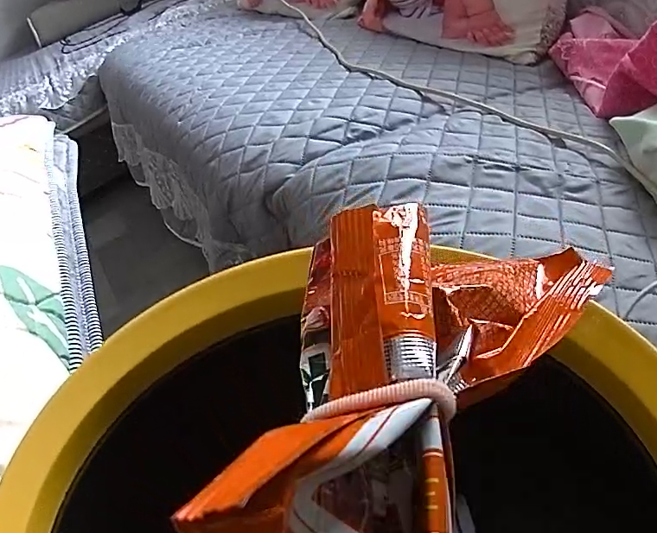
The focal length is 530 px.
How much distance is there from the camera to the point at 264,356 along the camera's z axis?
0.229 metres

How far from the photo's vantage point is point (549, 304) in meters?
0.129

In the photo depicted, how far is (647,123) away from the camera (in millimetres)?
391

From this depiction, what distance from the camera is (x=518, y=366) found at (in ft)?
0.378

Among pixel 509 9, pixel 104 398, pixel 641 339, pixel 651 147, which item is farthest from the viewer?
pixel 509 9

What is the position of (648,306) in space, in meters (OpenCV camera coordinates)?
(0.211, 0.018, 0.307)

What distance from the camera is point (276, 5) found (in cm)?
105.9

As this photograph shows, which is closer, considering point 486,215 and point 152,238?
point 486,215

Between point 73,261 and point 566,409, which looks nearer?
point 566,409

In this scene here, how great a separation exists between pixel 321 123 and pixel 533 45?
0.364 m

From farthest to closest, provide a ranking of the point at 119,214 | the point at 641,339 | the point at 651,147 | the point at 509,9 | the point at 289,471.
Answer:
the point at 119,214 → the point at 509,9 → the point at 651,147 → the point at 641,339 → the point at 289,471

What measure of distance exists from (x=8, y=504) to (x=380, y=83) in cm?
61.4

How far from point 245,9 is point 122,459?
119.2cm

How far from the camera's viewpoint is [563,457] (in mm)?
182

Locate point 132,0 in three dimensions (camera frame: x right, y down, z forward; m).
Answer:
(-0.731, -1.016, 1.706)

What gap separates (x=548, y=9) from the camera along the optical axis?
2.221 feet

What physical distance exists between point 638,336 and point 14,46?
238.0 cm

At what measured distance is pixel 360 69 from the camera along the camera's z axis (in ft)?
2.307

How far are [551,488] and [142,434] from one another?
0.173 m

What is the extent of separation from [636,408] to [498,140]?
1.254 ft

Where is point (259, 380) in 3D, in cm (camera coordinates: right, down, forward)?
(-3.1, 4.9, 23.0)

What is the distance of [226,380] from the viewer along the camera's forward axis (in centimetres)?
22.6

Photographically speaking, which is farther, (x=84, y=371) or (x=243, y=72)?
(x=243, y=72)
